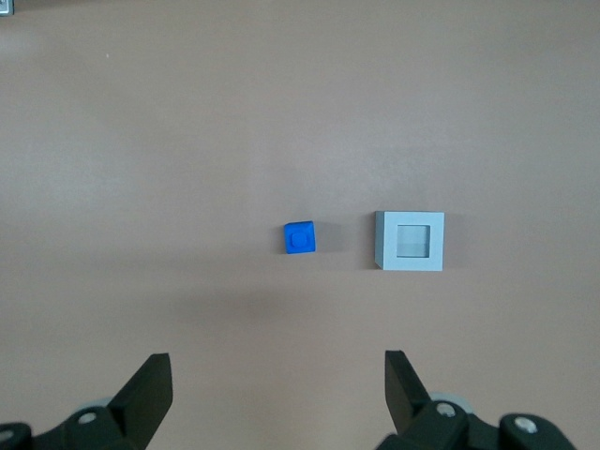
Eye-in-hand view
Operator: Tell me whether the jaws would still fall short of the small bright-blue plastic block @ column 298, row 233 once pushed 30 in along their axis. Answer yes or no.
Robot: no
